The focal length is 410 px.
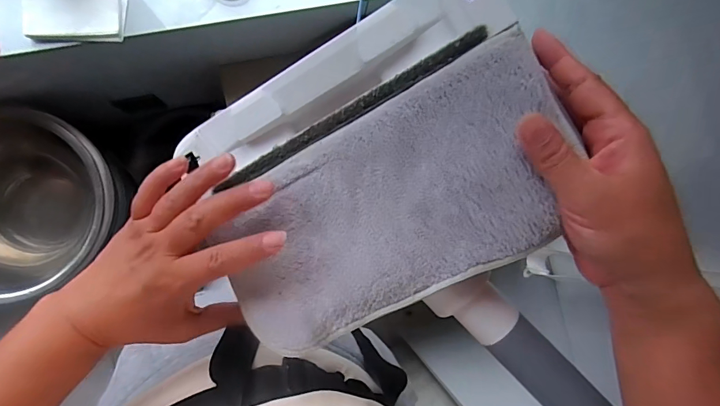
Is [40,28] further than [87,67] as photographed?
No

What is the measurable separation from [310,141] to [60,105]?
30.91 inches

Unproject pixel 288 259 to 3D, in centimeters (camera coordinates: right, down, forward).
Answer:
(-4.7, 3.7, 26.8)

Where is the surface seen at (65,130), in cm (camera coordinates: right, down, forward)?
(-55.1, -13.6, 75.4)

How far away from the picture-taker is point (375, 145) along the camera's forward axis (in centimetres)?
25.2

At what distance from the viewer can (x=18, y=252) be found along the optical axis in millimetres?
820

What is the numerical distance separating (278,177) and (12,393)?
0.646 feet

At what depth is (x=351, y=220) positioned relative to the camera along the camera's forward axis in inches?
10.12

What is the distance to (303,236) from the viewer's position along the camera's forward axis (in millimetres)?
266

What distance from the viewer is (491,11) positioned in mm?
245

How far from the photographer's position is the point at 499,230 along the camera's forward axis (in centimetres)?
23.8

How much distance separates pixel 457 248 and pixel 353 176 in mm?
77

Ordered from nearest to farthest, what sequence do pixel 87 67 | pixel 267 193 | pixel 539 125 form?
pixel 539 125, pixel 267 193, pixel 87 67

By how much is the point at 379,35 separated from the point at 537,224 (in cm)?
15.3

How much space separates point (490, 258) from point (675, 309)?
93 millimetres

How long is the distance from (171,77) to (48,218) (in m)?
0.39

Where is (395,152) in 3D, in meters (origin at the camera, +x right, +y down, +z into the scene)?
(0.022, -0.031, 0.250)

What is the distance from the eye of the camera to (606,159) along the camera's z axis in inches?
8.63

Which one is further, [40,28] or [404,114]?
[40,28]

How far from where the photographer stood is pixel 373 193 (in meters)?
0.25

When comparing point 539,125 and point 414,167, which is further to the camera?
point 414,167

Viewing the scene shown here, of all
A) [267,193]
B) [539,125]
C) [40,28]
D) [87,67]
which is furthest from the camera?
[87,67]

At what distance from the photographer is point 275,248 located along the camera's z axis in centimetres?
23.8
